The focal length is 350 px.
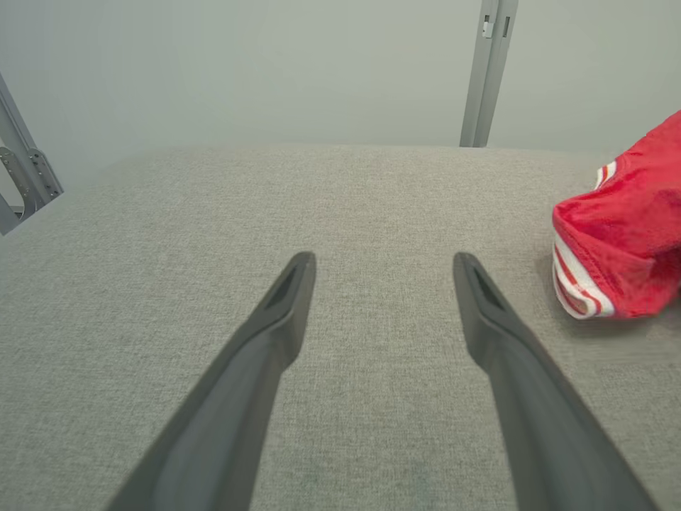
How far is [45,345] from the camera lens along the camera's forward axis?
224 millimetres

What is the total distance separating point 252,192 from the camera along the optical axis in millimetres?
348

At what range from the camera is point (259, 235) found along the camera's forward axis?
290mm

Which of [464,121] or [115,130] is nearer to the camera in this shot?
[464,121]

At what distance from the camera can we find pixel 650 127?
0.694 metres

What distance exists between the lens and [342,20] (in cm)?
63.1

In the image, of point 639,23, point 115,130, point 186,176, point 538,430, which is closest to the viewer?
point 538,430

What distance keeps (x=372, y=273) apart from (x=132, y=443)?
0.165m

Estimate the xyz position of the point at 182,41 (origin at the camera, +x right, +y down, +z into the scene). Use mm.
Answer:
(-308, -419, 677)

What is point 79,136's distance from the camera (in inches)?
32.08

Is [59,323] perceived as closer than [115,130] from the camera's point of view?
Yes

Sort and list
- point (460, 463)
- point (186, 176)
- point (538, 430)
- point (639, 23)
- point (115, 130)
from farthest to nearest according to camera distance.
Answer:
point (115, 130)
point (639, 23)
point (186, 176)
point (460, 463)
point (538, 430)

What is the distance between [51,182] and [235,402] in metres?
1.091

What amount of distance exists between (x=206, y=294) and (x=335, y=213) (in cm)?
12.6

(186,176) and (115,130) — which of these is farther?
(115,130)

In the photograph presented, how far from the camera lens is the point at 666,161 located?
0.224 m

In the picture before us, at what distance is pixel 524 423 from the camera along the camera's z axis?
6.4 cm

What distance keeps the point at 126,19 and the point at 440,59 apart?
23.99 inches

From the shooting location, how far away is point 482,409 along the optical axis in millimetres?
177

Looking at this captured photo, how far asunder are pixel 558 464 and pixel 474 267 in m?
0.054

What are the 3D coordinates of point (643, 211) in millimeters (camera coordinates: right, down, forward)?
(193, -28, 198)

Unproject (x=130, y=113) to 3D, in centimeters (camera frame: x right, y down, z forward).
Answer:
(-45.9, -31.2, 77.3)

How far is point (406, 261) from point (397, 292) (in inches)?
1.26
